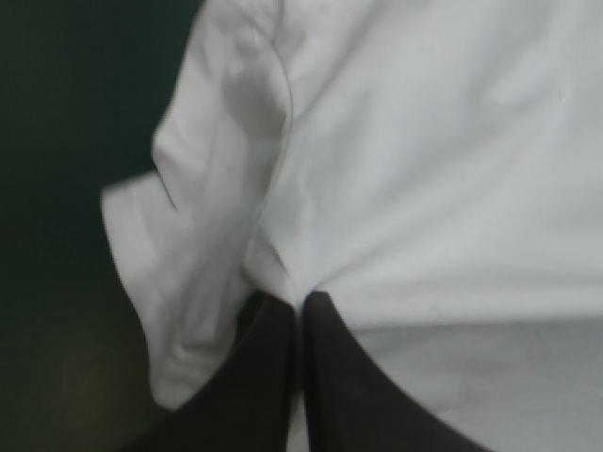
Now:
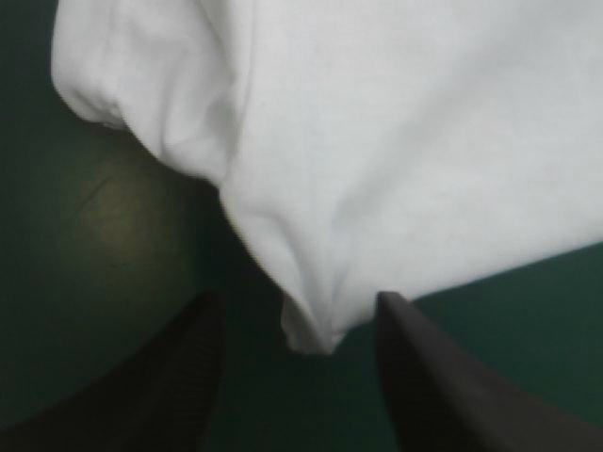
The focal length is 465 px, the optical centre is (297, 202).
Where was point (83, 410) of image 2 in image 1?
on the gripper
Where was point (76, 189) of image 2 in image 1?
out of view
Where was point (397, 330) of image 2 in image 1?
on the gripper
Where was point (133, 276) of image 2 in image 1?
out of view
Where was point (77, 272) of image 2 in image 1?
out of view
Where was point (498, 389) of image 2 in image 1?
on the gripper
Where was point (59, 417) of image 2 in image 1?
on the gripper
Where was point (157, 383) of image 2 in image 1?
on the gripper
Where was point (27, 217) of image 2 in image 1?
out of view
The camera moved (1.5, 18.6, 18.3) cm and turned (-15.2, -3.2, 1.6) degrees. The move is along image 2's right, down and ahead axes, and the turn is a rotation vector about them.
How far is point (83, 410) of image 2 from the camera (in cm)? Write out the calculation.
Same point in image 1: it moves with the camera, so can't triangulate
Depth by eye ≈ 6.8 cm
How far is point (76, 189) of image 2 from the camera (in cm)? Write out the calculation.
Same point in image 1: out of view, so can't triangulate
Depth by eye ≈ 14.6 cm
